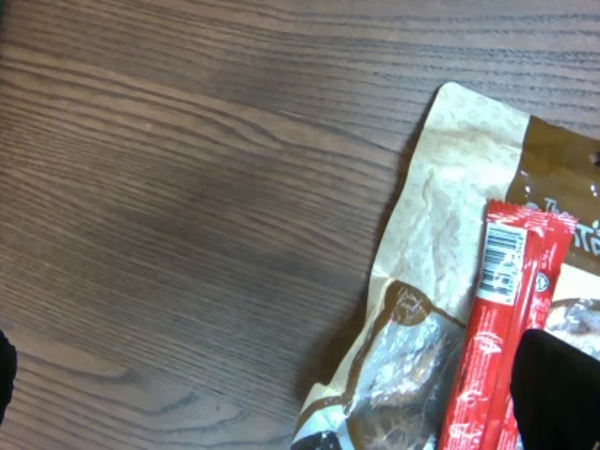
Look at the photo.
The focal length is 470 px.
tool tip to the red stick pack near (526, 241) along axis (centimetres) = 9.9
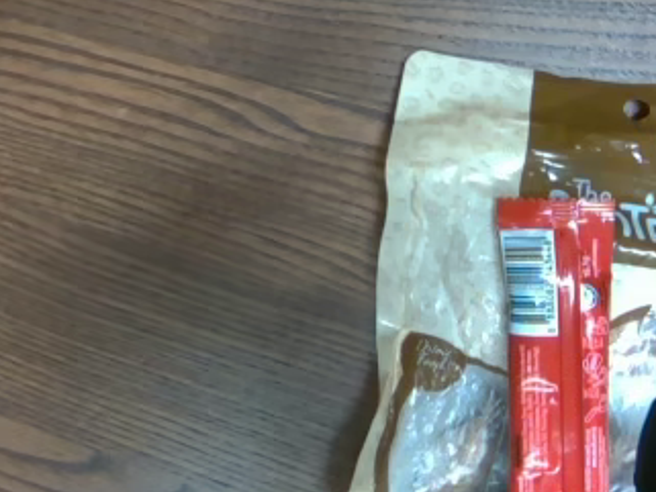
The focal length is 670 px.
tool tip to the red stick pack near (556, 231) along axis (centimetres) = 10.8
